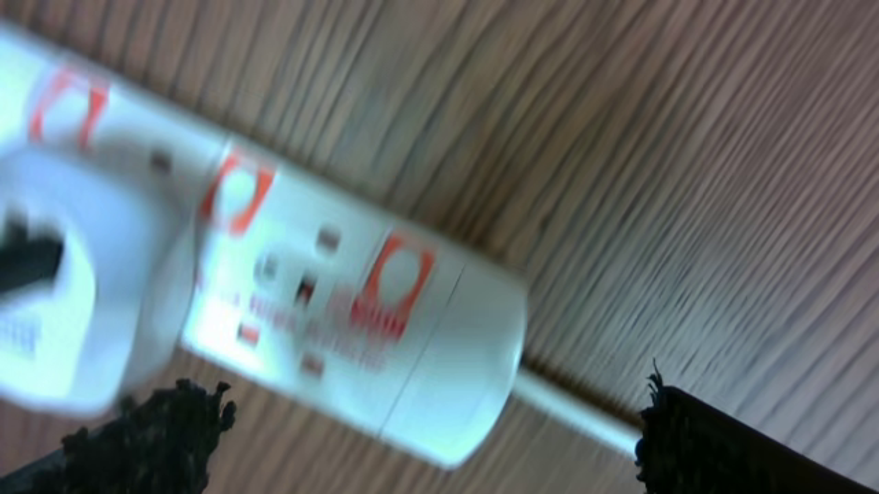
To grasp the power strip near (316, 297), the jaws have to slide left.
